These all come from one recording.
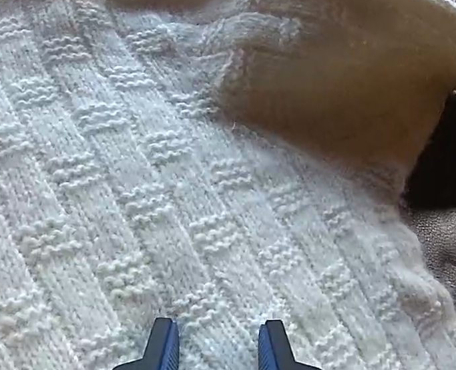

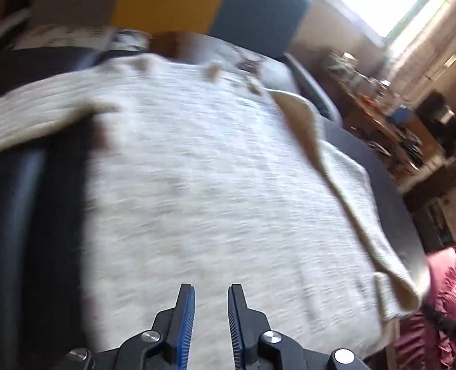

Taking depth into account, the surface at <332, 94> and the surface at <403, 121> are 33.4 inches apart.
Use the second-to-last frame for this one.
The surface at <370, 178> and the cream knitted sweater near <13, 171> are 6.3 inches apart.
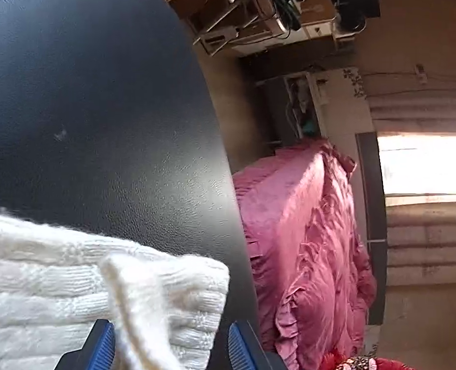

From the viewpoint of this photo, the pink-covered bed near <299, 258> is 34.5 inches away.
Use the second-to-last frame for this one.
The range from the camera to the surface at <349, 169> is 17.7 inches.
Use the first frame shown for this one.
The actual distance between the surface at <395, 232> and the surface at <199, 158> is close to 3.9 inches.
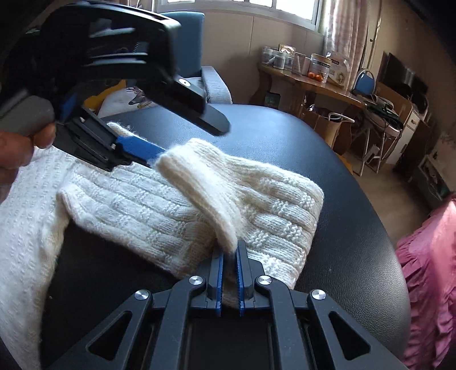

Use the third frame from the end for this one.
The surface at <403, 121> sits 65.1 inches from the camera.
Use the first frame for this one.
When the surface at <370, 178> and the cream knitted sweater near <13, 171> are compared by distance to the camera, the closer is the cream knitted sweater near <13, 171>.
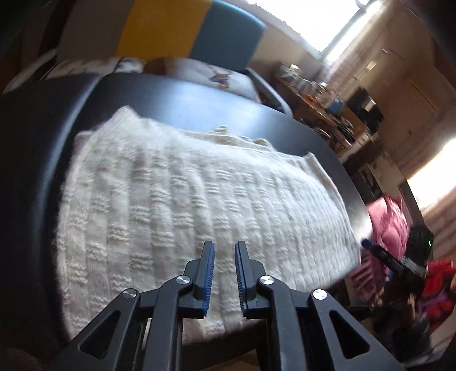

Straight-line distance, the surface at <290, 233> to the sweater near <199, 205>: 4.5 inches.
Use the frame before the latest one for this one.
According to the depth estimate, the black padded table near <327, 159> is 9.5 inches from the camera.
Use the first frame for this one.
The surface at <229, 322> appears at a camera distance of 5.2 inches.
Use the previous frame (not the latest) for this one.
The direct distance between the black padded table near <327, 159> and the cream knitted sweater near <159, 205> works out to 9.8 inches.
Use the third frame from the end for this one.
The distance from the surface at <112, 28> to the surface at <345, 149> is 97.3 inches.
